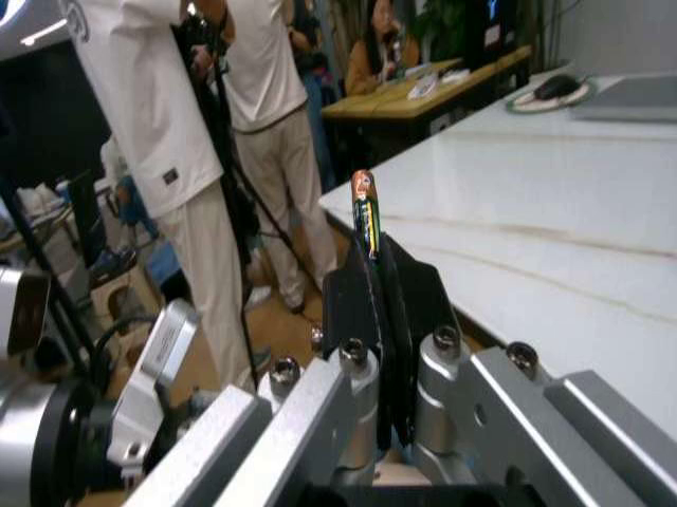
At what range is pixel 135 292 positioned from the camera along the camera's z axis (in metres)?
2.187

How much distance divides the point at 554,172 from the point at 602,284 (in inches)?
10.98

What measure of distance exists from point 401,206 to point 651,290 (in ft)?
1.360

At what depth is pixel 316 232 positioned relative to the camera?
6.221ft

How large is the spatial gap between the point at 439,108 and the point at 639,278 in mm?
1266

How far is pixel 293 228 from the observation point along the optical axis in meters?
2.021

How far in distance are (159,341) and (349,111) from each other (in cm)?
183.4

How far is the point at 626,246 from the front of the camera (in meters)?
0.410

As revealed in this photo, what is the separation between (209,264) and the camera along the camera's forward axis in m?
1.258

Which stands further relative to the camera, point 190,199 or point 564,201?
point 190,199

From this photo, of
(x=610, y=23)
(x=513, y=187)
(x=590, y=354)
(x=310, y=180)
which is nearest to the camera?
(x=590, y=354)

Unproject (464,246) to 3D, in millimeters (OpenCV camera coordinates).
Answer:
(197, -8, 521)

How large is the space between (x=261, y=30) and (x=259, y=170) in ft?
1.627

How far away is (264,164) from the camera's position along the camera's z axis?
1.760 m

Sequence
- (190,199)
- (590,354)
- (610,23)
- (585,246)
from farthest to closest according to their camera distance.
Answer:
(610,23)
(190,199)
(585,246)
(590,354)

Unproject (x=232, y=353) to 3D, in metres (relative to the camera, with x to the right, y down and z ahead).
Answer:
(-0.417, 0.301, 1.371)

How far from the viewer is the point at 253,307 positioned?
2.193 metres

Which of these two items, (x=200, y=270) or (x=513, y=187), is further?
(x=200, y=270)

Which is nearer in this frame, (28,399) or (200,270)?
(28,399)

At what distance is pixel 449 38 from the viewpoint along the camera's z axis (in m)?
2.719

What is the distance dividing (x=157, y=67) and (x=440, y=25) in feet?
7.885

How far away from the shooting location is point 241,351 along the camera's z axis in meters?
1.399

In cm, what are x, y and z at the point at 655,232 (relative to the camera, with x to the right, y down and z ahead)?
(38.9, -1.9, 41.2)
